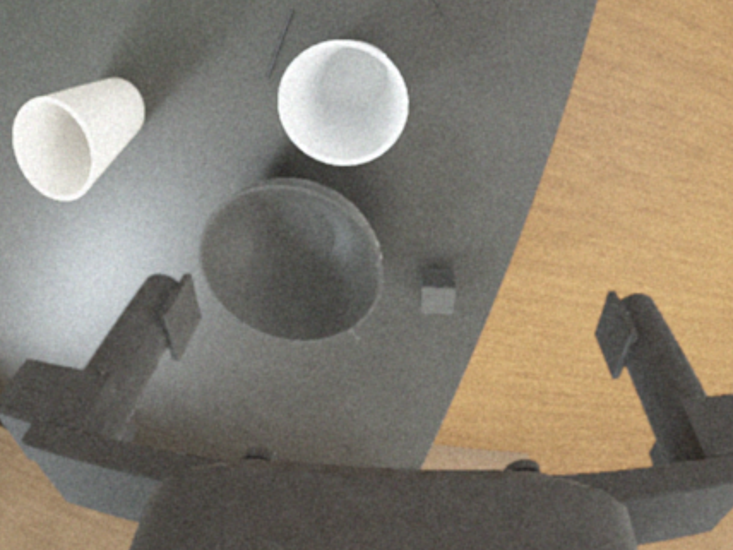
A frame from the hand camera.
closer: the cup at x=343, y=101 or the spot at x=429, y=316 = cup at x=343, y=101
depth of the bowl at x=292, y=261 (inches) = 19.5
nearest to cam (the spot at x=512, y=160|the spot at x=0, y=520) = spot at x=512, y=160
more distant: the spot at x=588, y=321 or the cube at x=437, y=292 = spot at x=588, y=321
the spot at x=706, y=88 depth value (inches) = 42.1
